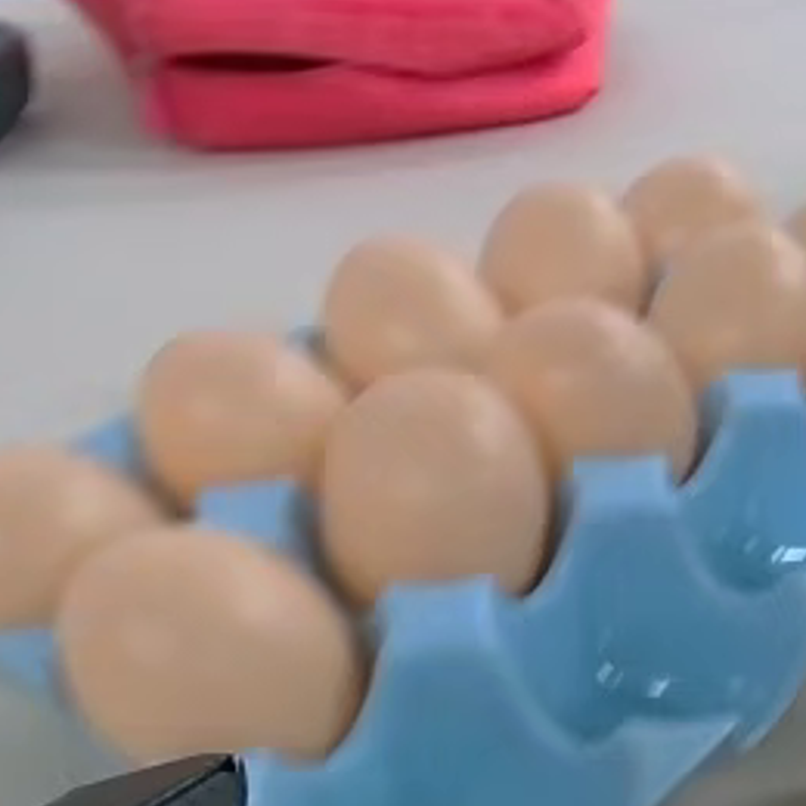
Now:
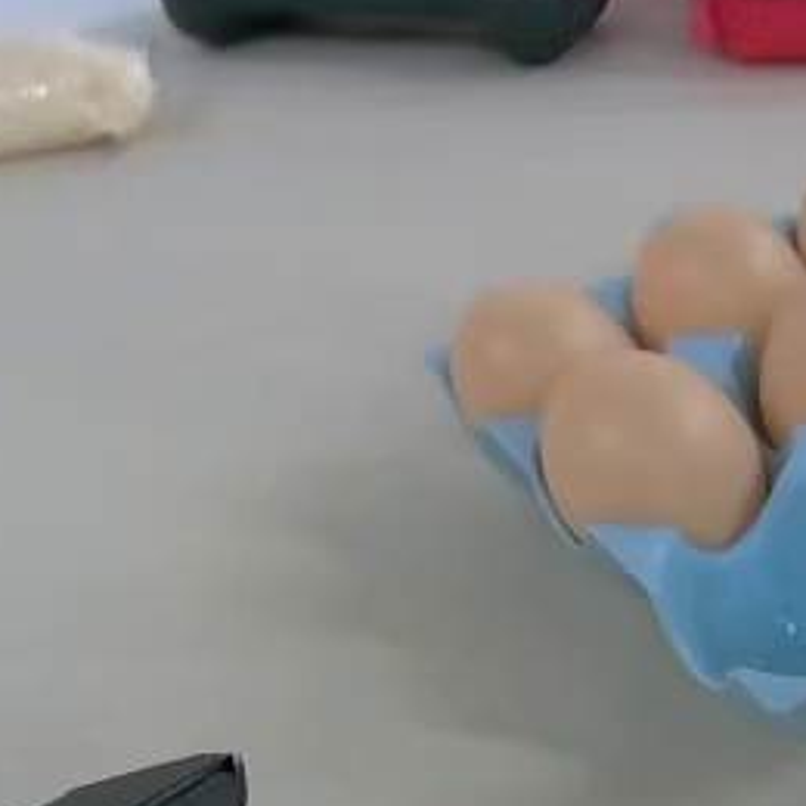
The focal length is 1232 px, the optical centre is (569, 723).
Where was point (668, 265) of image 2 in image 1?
[179, 403]
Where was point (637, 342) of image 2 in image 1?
[160, 507]
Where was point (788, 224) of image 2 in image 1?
[312, 340]
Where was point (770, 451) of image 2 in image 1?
[356, 619]
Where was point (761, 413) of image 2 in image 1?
[334, 573]
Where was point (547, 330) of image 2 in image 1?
[39, 506]
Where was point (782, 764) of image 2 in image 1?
out of view
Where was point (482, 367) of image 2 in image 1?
out of view
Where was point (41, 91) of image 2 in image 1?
out of view
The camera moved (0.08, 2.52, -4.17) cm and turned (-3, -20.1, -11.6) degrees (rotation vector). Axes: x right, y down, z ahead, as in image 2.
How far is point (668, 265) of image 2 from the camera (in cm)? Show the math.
In image 1: (179, 403)
Lens distortion: small
Without the rotation = (179, 403) rotated by (3, 20.1, 11.6) degrees = (695, 319)
Disparity in y = 319 - 265 = 54 px
Pixels from centre = 319 - 723 = -404 px
Depth = (focal length · move down - pixels from centre · move ahead) / disparity = (1232 · 2.52 - (-404) · (-4.17)) / 54 = (3104.64 - 1684.68) / 54 = 1419.96 / 54 = 26.3 cm
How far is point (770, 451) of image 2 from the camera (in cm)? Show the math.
In image 1: (356, 619)
Lens distortion: small
Without the rotation = (356, 619) rotated by (3, 20.1, 11.6) degrees = (822, 556)
Disparity in y = 556 - 451 = 105 px
Pixels from centre = 556 - 723 = -167 px
Depth = (focal length · move down - pixels from centre · move ahead) / disparity = (1232 · 2.52 - (-167) · (-4.17)) / 105 = (3104.64 - 696.39) / 105 = 2408.25 / 105 = 22.9 cm
